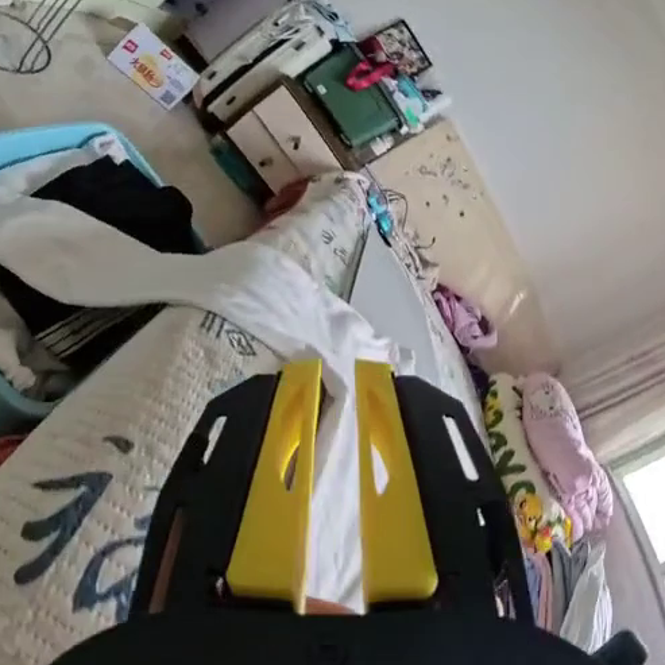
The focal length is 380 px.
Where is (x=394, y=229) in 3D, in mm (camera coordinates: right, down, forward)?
(306, -513, 1834)

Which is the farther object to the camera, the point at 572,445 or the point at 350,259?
the point at 572,445

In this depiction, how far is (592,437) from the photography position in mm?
1987

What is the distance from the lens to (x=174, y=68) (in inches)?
54.53

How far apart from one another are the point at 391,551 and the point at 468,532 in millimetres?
16

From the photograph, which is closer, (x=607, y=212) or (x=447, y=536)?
(x=447, y=536)

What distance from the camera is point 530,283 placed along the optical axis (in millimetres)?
2401

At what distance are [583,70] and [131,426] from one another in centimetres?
272.4

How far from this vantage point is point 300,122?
5.366 feet

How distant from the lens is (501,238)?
2.285m

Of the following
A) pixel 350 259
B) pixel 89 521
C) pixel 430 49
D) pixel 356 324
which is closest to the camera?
pixel 89 521

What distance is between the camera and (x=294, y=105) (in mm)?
1603

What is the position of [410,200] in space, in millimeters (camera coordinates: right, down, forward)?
(464, -795, 2166)

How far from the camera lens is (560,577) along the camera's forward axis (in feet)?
2.049

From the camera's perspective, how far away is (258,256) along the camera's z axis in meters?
0.529

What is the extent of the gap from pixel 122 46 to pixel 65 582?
1.918 m

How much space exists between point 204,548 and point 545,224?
8.749ft

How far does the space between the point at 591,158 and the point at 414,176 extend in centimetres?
116.5

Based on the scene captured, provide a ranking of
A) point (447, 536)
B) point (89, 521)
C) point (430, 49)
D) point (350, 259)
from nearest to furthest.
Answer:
point (447, 536)
point (89, 521)
point (350, 259)
point (430, 49)

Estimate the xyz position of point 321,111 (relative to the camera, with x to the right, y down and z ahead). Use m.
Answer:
(-0.061, -1.158, 1.798)

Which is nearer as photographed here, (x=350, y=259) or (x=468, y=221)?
(x=350, y=259)

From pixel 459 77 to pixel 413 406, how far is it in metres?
2.422

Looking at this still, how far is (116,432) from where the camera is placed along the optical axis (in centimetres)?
21.8
